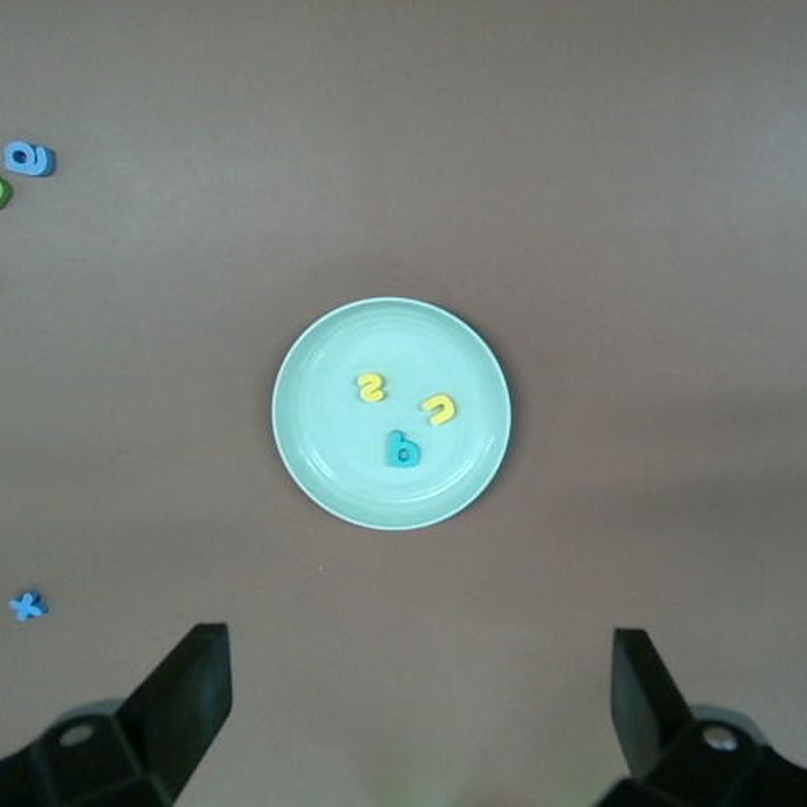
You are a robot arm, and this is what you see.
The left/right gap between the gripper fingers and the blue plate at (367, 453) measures 7.4 centimeters to the left.
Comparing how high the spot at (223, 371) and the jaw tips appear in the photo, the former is higher.
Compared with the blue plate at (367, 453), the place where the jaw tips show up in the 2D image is lower.
